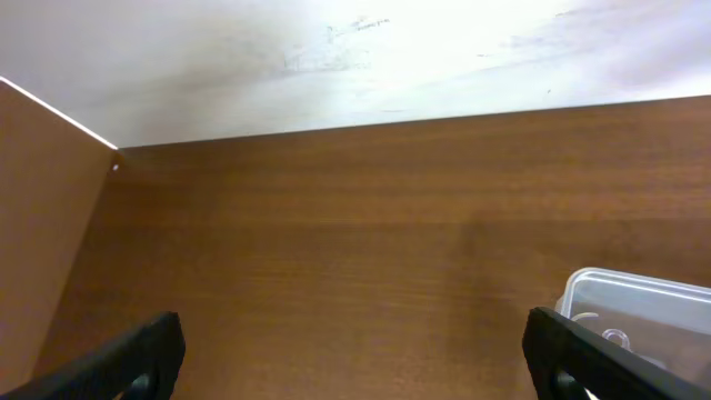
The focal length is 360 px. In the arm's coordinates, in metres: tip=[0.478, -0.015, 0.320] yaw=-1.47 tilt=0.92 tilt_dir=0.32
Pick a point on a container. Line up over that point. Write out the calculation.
Container: pixel (646, 311)
Going straight down, the gripper lands at: (440, 358)
Offset right in the picture: about 0.193 m
Offset up in the picture: about 0.039 m
Picture right, in the arm's axes = (cos(yaw), sin(yaw)) = (cos(-1.47), sin(-1.47)) = (0.101, -0.995)
Picture up, in the arm's axes = (-sin(yaw), cos(yaw)) = (0.995, 0.101)
Move = offset right * picture right + offset up * picture up = 0.193 * (0.101, -0.995) + 0.039 * (0.995, 0.101) = (0.058, -0.188) m
New position = tip + move = (0.478, -0.015) + (0.058, -0.188) = (0.536, -0.203) m
Length of the move = sqrt(0.058^2 + (-0.188)^2) = 0.197 m
Already lined up (within 0.02 m)? 0.197 >= 0.02, so no
